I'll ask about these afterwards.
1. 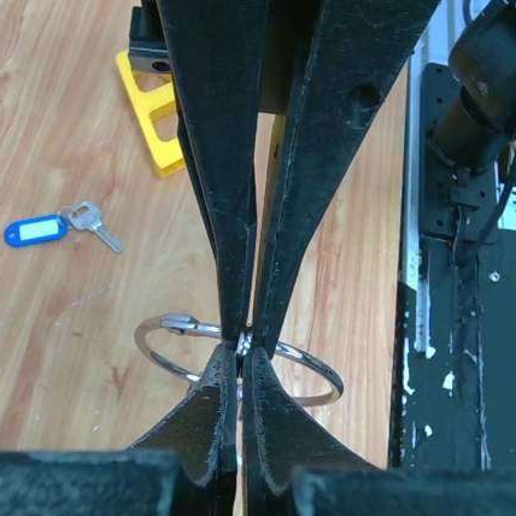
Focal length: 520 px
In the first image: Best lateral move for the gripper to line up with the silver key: left.
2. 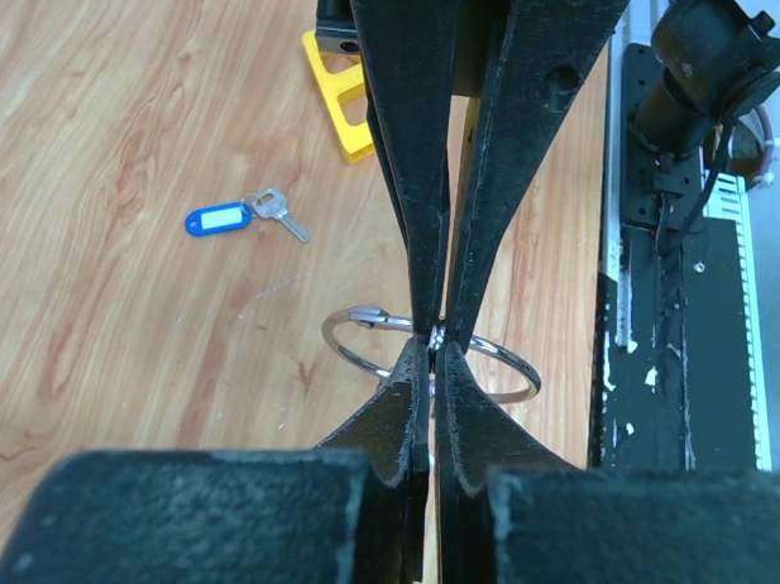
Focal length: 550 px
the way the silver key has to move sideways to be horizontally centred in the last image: right.
